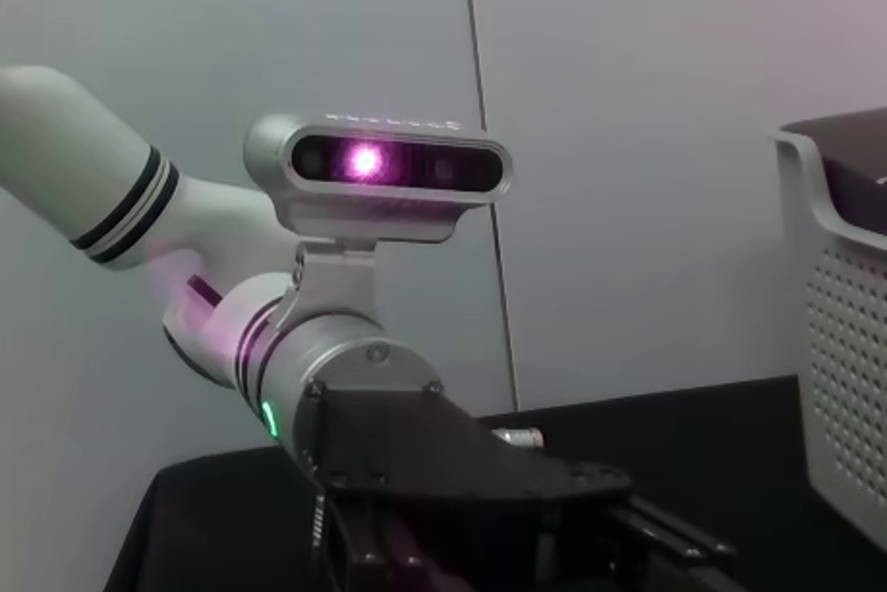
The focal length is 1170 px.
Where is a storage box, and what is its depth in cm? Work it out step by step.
Position in the image: (837, 304)
Endpoints: (829, 117), (829, 503)
Span in pixels = 503 - 117 = 386 px
Real span: about 19.2 cm
Distance = focal length * real span / span in pixels = 1170 * 19.2 / 386 = 58.2 cm
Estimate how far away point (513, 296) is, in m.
0.782
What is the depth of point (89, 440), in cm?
79.5
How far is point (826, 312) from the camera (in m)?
0.552
